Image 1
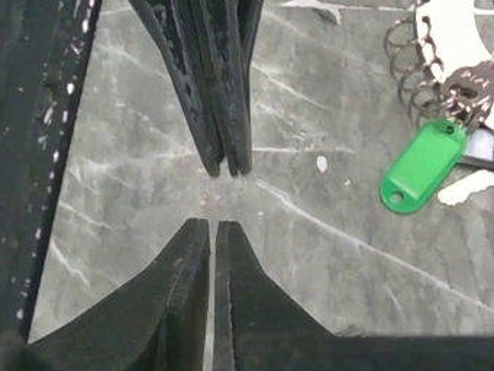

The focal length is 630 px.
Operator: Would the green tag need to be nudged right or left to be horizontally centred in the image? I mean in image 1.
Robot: left
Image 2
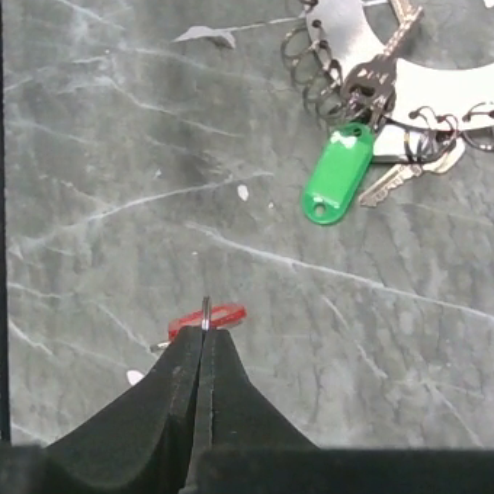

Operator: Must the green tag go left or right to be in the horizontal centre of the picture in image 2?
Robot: left
